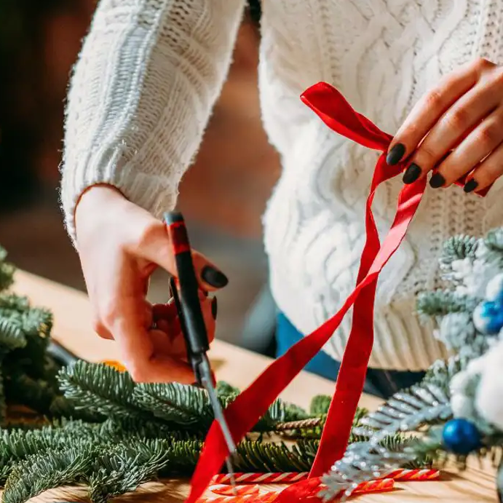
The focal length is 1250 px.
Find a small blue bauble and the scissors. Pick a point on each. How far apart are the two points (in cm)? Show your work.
Small blue bauble: at (461, 437), depth ≈ 70.6 cm
Scissors: at (194, 325), depth ≈ 79.6 cm
Gap in the image plane ≈ 16.2 cm
Depth gap = 79.6 − 70.6 = 9.0 cm
Straight-line distance = √(gap in the image plane² + depth gap²) = √(16.2² + 9.0²) = 18.5 cm
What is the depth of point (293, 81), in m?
1.130
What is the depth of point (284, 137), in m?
1.203
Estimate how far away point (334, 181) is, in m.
1.117
